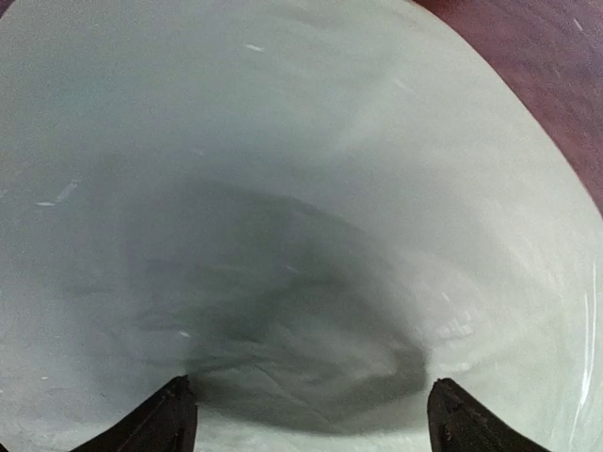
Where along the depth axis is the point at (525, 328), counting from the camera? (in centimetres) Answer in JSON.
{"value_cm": 10}
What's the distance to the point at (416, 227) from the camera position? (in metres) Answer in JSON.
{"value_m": 0.09}
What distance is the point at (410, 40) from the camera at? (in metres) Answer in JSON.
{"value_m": 0.09}
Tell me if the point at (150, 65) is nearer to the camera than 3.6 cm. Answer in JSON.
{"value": false}
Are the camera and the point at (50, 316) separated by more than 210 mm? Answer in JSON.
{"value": false}
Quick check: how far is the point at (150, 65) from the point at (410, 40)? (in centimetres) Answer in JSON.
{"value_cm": 9}
